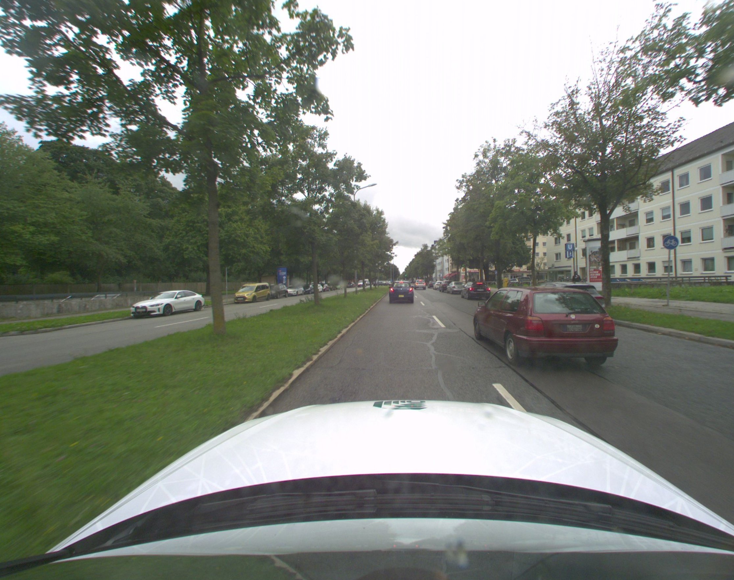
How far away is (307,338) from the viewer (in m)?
7.38

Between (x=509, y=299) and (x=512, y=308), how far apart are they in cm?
34

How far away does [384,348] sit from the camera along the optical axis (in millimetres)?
7235

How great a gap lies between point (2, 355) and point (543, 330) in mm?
12239

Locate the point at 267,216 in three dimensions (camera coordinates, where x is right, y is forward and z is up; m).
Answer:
(-4.25, 14.09, 3.15)

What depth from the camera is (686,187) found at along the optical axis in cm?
2942

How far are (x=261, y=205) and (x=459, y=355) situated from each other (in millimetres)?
10771

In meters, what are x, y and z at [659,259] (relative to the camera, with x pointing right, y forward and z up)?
(33.18, 33.17, 3.38)

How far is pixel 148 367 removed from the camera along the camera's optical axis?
5518 millimetres

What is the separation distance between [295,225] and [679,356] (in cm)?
1292

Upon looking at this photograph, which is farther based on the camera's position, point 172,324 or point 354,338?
point 172,324

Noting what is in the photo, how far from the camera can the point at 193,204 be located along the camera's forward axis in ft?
26.3

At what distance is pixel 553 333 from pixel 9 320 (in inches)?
918

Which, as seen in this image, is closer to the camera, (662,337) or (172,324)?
(662,337)

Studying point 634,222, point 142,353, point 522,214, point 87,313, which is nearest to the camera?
point 142,353

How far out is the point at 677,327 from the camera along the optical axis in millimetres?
8218

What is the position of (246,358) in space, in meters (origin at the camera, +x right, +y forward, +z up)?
(-2.13, 5.97, -1.20)

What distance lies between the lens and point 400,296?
817 inches

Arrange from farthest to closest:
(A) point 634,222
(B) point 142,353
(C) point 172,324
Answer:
(A) point 634,222
(C) point 172,324
(B) point 142,353

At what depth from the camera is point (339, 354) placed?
267 inches

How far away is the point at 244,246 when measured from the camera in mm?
38450

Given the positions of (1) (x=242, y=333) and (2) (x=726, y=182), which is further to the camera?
(2) (x=726, y=182)

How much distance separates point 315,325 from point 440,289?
35489mm
